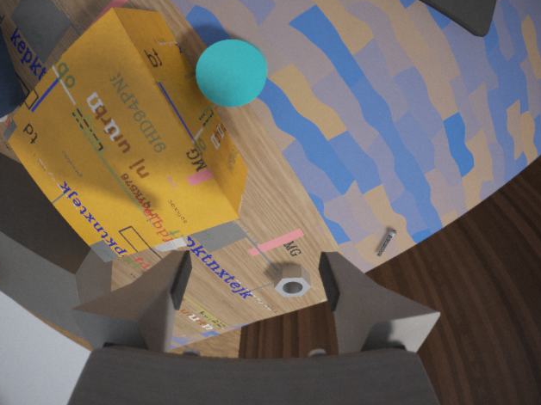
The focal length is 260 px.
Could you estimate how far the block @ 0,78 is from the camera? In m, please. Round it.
0.12 m
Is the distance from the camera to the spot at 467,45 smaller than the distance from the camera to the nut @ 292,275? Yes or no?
yes
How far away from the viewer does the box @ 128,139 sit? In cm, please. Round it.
12 cm
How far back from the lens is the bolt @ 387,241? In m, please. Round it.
0.23 m
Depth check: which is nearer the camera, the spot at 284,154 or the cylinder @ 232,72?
the cylinder @ 232,72
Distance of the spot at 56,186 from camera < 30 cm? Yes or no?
yes
